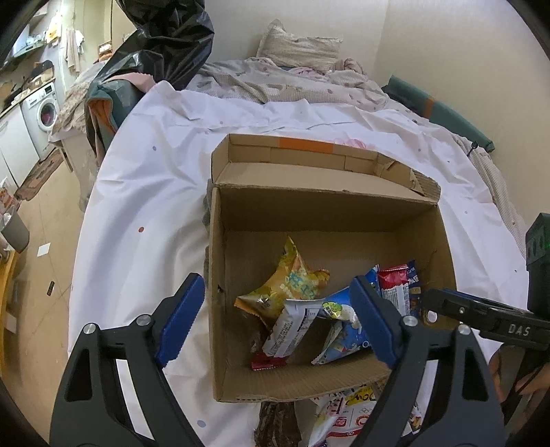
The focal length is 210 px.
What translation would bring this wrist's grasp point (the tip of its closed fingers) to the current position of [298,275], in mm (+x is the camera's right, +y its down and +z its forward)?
(22, 20, 77)

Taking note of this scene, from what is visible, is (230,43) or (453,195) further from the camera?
(230,43)

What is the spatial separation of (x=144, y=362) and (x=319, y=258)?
0.813 feet

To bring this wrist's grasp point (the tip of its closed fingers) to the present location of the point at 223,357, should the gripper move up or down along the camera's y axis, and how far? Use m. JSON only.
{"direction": "down", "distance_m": 0.103}

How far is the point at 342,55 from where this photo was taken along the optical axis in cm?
118.9

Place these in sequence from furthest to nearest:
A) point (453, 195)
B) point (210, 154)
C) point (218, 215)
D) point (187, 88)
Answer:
1. point (187, 88)
2. point (453, 195)
3. point (210, 154)
4. point (218, 215)

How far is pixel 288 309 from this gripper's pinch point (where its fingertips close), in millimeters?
69

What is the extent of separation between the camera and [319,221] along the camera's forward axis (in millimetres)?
260

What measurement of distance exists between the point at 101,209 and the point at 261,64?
1153 millimetres

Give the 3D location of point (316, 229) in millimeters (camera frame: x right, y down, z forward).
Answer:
(54, 12, 281)

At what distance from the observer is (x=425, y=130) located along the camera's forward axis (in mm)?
642

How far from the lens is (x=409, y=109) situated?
39.41 inches

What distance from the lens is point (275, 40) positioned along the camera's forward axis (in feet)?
3.288

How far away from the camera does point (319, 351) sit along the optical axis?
0.213 meters

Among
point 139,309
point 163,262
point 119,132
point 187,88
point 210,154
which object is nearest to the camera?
point 139,309

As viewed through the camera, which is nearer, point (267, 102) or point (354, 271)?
point (354, 271)

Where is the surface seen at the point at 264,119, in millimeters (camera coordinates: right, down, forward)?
(-37, -325, 625)

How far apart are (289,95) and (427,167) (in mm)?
574

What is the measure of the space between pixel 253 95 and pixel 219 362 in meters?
0.843

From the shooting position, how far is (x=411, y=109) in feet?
3.266

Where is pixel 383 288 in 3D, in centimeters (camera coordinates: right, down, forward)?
(12.7, 8.1, 22.0)

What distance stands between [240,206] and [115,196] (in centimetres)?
22.7

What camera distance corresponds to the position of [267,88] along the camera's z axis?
0.726m

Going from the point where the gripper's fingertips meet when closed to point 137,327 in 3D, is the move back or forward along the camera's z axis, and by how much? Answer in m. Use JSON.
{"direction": "back", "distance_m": 0.066}

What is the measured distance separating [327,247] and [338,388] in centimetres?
18.7

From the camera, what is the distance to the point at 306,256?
0.893 ft

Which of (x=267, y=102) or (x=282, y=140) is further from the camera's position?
(x=267, y=102)
